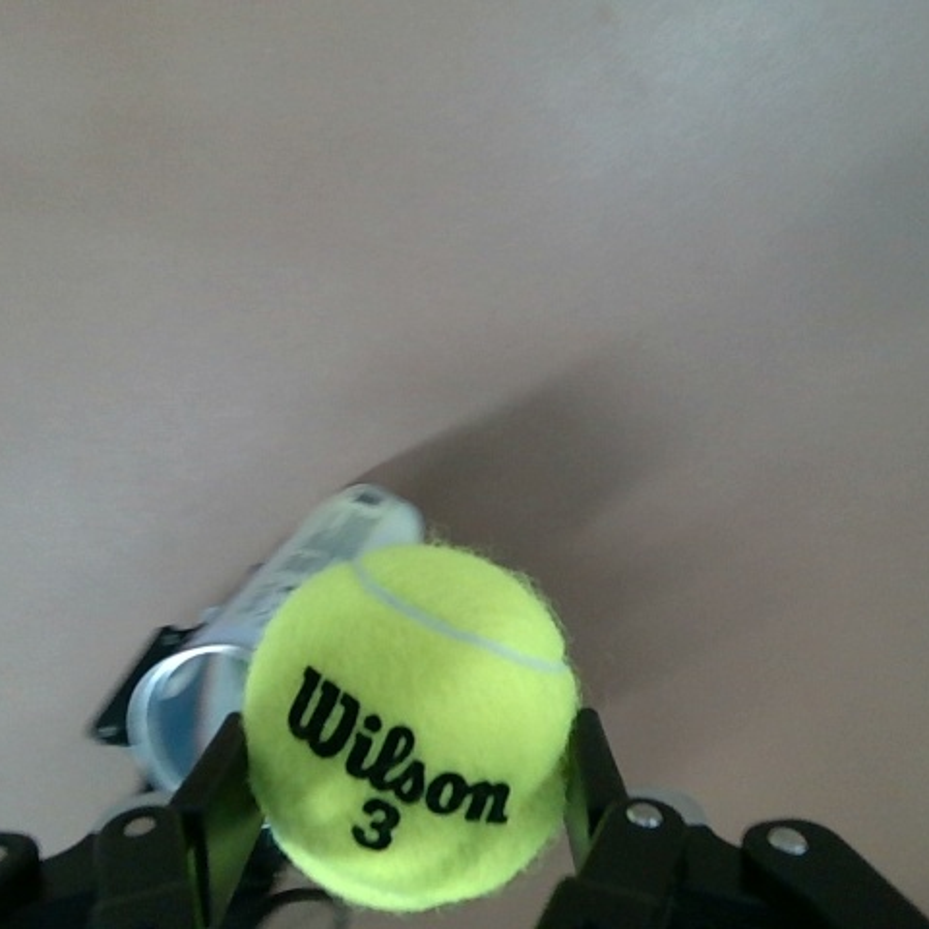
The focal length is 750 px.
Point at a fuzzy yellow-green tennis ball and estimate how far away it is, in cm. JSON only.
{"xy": [411, 686], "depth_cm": 12.2}
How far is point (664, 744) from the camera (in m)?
0.485
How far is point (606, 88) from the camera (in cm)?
37.9
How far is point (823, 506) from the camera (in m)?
0.429
